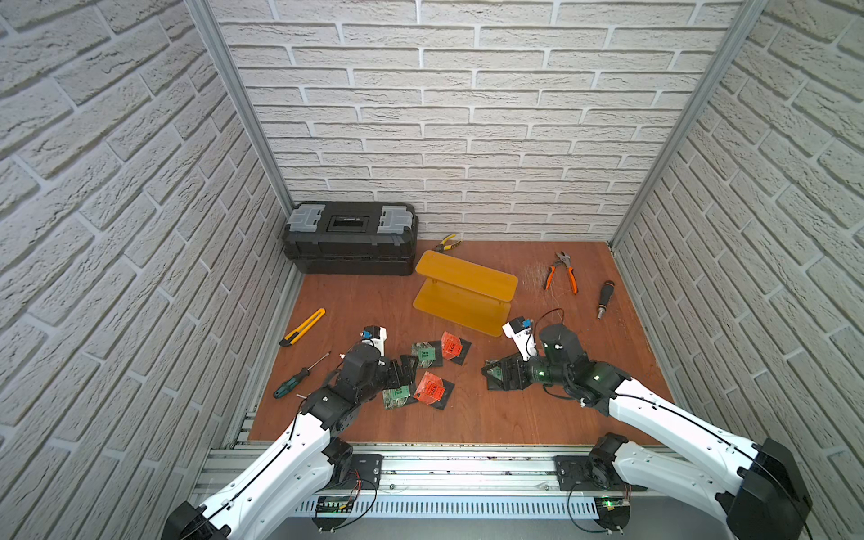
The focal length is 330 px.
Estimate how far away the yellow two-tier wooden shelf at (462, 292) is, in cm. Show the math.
Real size ≈ 19.3 cm
Edges: (454, 321), (471, 263)
Apparent size = √((471 - 454)² + (321 - 263)²) = 60 px
Depth = focal length × real size / apparent size = 330 × 19.3 / 60 = 106.2 cm
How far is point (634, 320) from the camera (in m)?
1.025
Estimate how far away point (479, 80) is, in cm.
83.4
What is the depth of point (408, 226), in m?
1.030
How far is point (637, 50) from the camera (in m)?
0.782
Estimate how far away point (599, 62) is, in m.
0.804
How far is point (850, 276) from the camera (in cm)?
53.7
